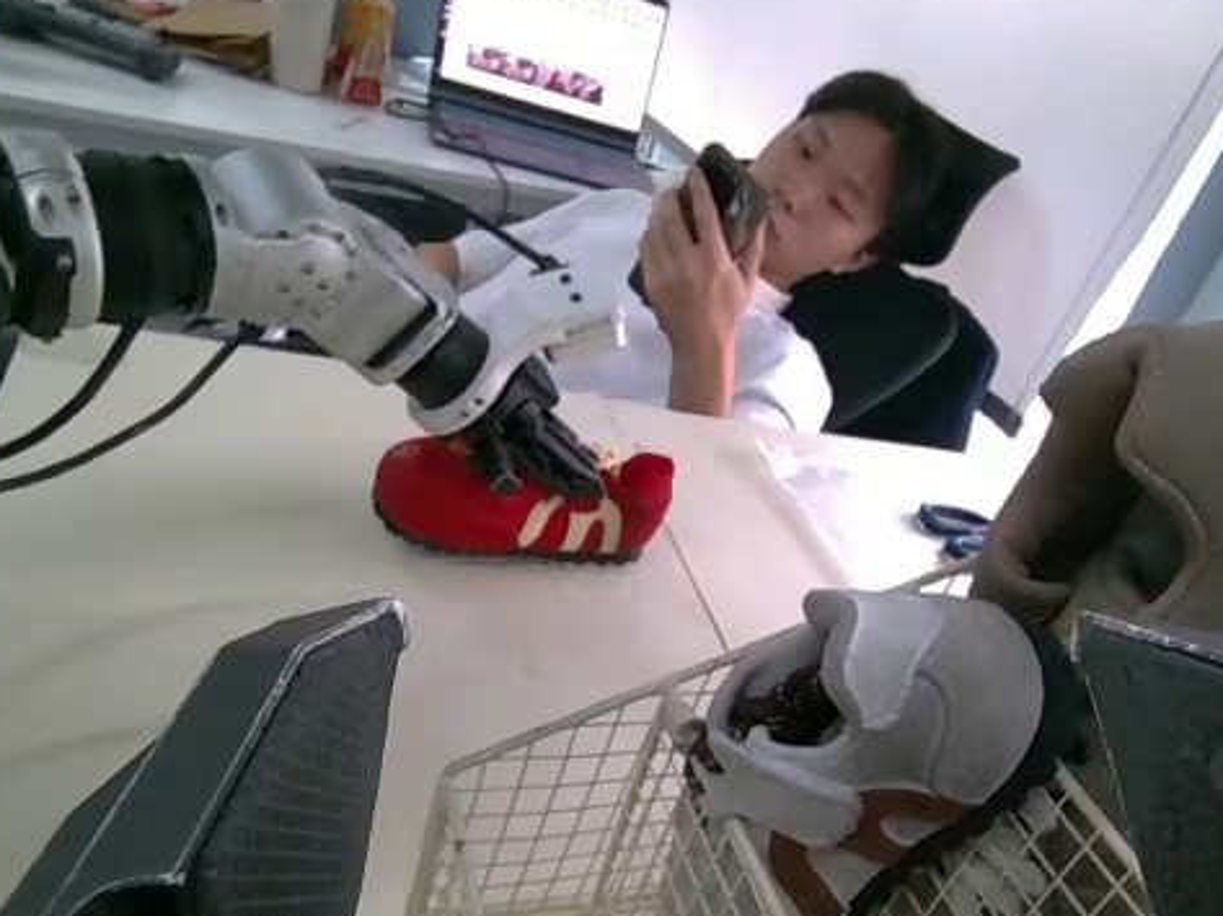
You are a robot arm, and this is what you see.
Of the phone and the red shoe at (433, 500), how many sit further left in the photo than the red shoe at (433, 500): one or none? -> none
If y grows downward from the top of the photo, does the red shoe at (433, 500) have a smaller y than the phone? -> no
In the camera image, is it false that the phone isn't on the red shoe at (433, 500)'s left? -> no
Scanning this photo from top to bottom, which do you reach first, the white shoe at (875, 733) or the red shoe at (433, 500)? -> the red shoe
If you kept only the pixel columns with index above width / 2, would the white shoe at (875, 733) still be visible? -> yes
